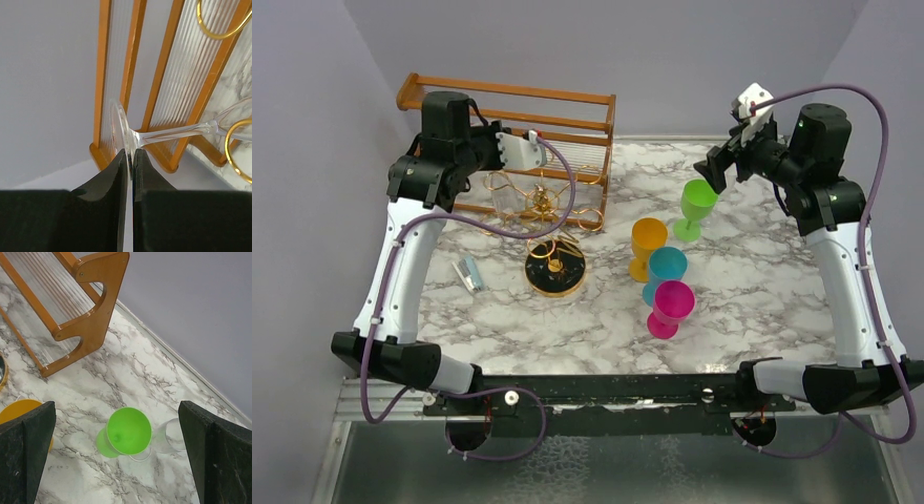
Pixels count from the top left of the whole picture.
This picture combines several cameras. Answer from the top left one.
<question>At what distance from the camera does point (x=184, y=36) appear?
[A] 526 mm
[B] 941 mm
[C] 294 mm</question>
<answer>[A]</answer>
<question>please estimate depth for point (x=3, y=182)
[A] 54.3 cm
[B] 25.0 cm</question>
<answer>[A]</answer>
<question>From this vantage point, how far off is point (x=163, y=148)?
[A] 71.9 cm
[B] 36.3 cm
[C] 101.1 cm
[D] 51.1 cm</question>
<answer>[D]</answer>
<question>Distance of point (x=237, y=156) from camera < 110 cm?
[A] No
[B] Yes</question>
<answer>[B]</answer>
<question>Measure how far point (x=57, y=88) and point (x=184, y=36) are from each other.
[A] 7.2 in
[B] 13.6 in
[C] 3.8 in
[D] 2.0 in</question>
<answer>[B]</answer>
